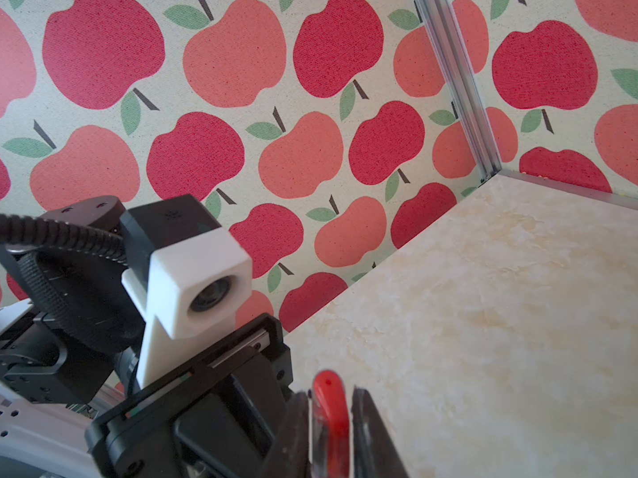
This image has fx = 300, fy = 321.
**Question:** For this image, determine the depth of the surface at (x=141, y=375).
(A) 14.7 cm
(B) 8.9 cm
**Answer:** (A) 14.7 cm

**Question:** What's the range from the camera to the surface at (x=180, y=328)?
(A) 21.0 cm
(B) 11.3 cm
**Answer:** (B) 11.3 cm

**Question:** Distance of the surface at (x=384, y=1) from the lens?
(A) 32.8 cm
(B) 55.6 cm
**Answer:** (B) 55.6 cm

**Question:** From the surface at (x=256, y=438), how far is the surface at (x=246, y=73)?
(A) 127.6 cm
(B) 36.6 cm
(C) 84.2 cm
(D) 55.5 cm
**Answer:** (D) 55.5 cm

